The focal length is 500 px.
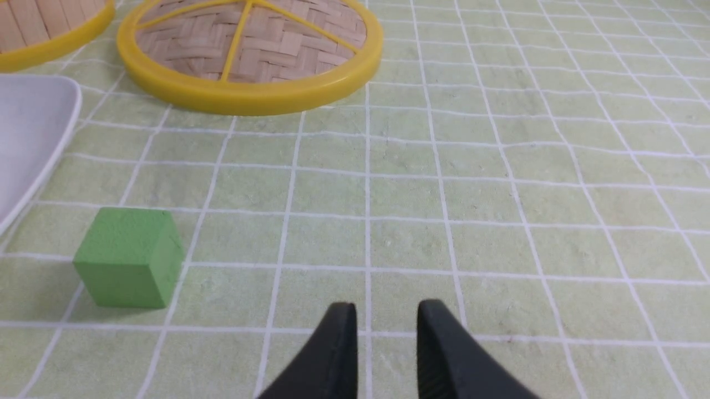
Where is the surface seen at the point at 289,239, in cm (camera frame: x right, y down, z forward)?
(-4.3, 1.8, 28.6)

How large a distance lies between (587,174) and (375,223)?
157 mm

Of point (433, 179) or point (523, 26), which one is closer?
point (433, 179)

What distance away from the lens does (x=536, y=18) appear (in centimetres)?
52.6

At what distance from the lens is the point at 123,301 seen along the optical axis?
0.243 meters

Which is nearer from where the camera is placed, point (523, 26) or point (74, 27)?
point (74, 27)

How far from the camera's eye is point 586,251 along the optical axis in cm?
29.4

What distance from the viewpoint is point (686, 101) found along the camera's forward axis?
1.398 feet

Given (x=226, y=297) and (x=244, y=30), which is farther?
(x=244, y=30)

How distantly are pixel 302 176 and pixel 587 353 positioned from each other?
19.2 centimetres

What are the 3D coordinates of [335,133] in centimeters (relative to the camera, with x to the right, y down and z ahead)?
(-2.1, -5.4, 36.1)

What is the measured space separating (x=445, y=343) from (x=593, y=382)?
0.178 metres

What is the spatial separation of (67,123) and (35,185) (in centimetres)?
5.5

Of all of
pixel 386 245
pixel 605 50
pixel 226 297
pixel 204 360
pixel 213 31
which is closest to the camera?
pixel 204 360

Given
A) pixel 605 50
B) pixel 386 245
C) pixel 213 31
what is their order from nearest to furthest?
pixel 386 245, pixel 213 31, pixel 605 50

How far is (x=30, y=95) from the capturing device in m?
0.338

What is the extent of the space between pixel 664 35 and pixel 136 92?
50.5cm

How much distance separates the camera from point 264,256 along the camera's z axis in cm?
27.6

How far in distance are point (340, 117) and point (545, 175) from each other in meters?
0.152

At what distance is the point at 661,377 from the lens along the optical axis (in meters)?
0.239

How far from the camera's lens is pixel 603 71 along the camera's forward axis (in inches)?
17.88

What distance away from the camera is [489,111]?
396mm

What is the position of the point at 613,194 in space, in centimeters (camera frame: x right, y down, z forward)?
(16.3, -1.0, 33.4)
